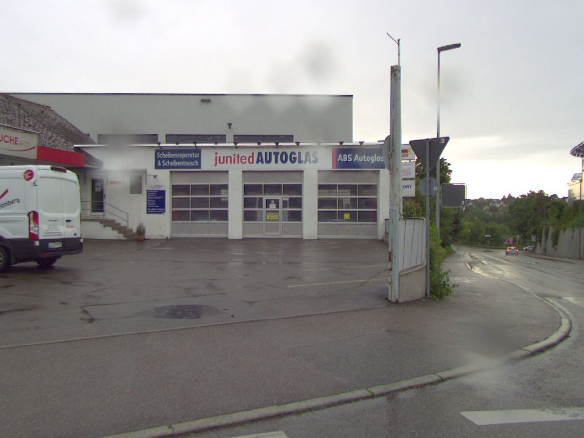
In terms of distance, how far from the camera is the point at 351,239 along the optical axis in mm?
24175

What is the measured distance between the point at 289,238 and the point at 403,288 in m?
16.2

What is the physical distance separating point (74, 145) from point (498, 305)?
21954 mm

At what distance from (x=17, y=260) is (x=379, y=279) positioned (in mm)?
8463

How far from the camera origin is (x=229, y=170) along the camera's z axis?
81.1 feet

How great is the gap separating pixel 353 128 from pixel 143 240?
22.6 metres

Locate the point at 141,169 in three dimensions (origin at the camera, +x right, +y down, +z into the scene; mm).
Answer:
(-7640, -2402, 23548)

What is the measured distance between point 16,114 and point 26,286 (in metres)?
19.0

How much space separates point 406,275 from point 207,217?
61.6ft

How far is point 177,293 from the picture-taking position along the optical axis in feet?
27.3

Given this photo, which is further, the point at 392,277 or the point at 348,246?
the point at 348,246

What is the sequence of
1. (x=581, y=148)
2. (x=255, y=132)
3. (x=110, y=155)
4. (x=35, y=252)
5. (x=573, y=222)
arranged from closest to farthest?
(x=35, y=252)
(x=110, y=155)
(x=255, y=132)
(x=573, y=222)
(x=581, y=148)

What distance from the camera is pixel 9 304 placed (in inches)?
279

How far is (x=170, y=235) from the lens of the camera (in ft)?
81.2

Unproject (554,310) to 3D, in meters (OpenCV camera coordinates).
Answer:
(4.96, 1.68, 9.80)

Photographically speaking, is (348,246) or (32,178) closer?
(32,178)

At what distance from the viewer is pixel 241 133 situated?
129 feet

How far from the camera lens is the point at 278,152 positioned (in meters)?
24.7

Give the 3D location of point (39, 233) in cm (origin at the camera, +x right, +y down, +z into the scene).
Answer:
(-571, 33, 1024)

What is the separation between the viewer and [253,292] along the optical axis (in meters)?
8.61

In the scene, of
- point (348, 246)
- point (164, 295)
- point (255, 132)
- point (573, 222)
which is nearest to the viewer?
point (164, 295)

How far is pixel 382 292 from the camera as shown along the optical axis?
29.2 ft

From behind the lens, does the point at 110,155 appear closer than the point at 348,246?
No
